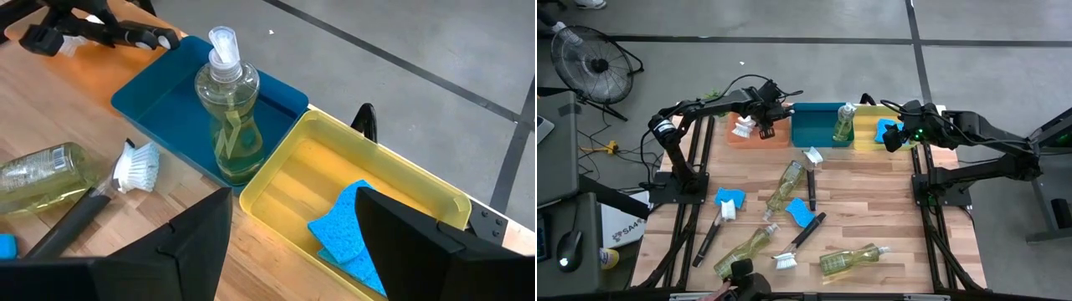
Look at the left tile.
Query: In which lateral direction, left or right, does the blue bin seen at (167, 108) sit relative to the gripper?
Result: That's left.
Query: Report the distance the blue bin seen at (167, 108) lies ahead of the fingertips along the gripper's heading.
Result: Looks like 14.9in.
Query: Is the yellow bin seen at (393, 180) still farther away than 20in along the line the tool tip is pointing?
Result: Nope.
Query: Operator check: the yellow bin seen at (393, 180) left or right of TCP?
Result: Right, as far as I can tell.
